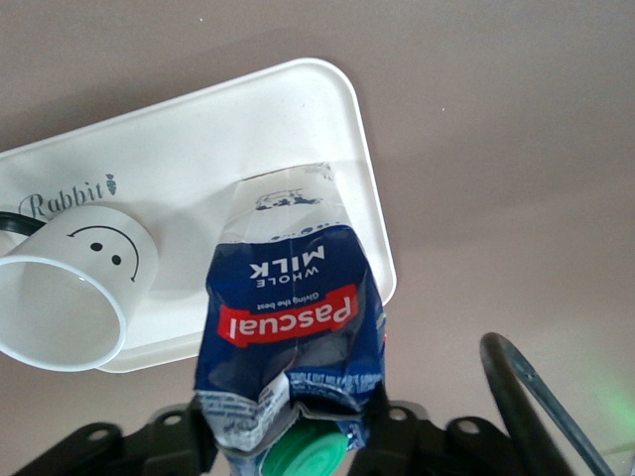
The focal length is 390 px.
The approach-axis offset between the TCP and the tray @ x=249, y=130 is 12.4 cm.
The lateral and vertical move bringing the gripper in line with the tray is 3.8 cm to the left and 12.4 cm up.
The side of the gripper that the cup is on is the left.
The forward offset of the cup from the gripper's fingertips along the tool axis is 12.1 cm.
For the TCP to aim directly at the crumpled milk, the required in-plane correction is 0.1 cm to the left and 3.5 cm up.
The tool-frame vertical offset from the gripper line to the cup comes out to 0.2 cm up.
